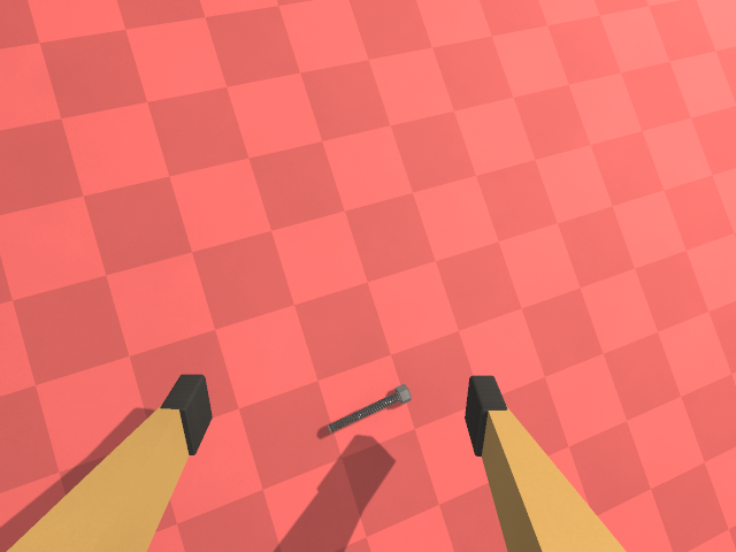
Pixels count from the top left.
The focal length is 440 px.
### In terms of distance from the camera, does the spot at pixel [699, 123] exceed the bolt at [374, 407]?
yes

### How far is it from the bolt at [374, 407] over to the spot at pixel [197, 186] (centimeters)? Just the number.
10.9

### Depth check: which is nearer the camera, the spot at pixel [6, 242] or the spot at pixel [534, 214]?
spot at pixel [6, 242]

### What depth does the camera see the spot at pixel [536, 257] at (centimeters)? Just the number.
19.7

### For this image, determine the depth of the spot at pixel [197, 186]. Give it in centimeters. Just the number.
17.3

